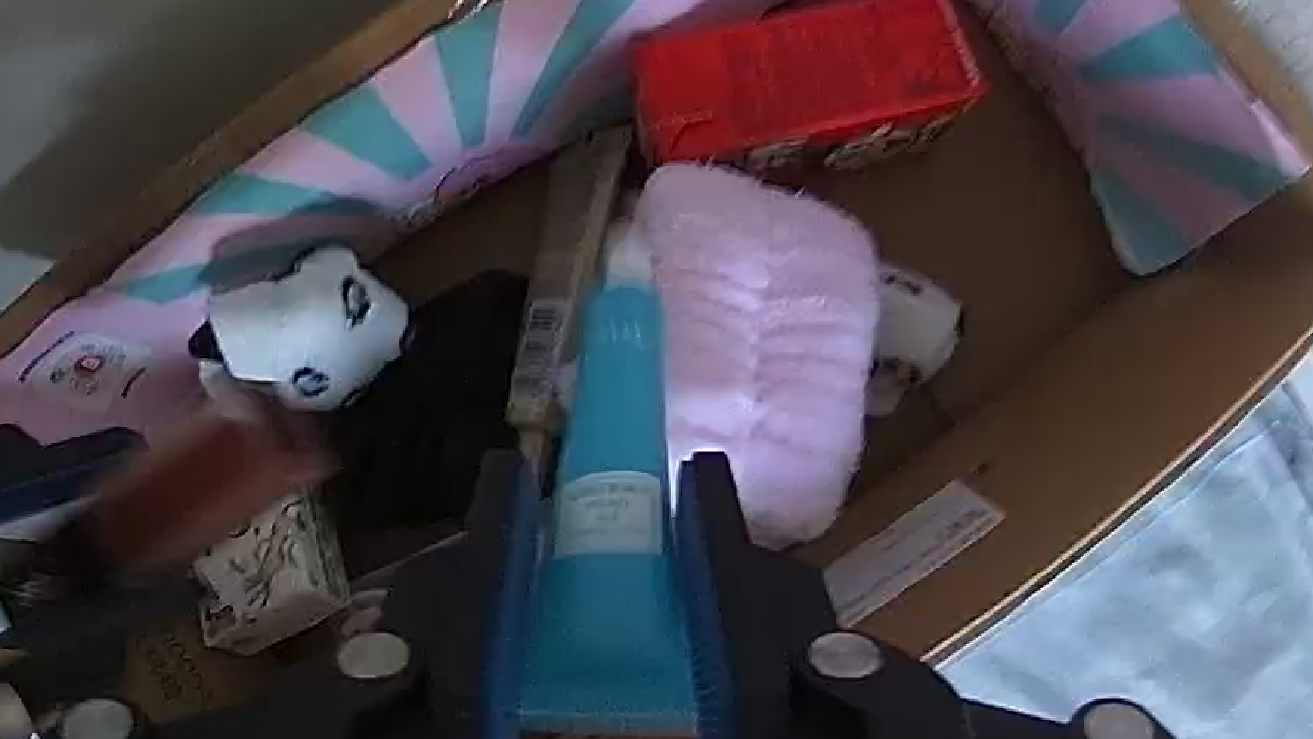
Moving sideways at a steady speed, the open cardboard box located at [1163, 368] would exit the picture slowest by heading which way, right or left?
left
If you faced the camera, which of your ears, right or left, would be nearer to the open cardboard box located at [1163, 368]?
left
